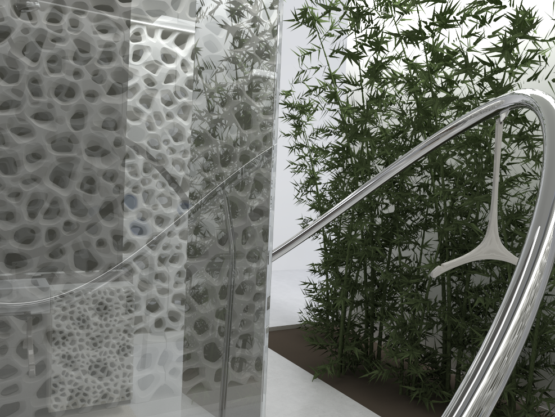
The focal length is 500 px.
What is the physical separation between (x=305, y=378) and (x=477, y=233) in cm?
188

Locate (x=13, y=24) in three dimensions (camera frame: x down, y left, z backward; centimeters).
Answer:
(-46, 67, -126)

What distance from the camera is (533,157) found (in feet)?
10.1

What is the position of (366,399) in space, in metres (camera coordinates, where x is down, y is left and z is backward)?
(1.53, -0.72, -3.99)

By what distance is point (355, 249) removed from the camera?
4524mm

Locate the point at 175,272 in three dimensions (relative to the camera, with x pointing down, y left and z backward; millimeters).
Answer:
(195, 310, -1514)

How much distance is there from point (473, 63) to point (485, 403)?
121 inches

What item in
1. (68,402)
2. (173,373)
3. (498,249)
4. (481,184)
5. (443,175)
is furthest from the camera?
(443,175)

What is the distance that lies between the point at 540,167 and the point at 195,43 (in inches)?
132

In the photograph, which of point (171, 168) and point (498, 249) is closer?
point (171, 168)

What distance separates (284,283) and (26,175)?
735 cm

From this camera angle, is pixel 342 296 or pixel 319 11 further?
pixel 319 11

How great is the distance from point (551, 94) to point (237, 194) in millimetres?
3291

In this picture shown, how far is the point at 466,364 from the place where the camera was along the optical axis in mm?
3657

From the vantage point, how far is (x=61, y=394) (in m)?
1.37

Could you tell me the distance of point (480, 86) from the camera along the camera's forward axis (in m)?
3.35

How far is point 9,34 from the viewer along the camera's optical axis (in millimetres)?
1259

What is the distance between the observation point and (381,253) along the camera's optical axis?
4.04m

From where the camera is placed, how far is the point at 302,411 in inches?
142

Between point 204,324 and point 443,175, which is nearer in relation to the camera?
point 204,324

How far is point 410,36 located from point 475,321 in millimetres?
2182

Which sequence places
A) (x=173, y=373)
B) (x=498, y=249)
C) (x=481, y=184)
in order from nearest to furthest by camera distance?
(x=173, y=373) → (x=498, y=249) → (x=481, y=184)

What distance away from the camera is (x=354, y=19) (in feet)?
12.7
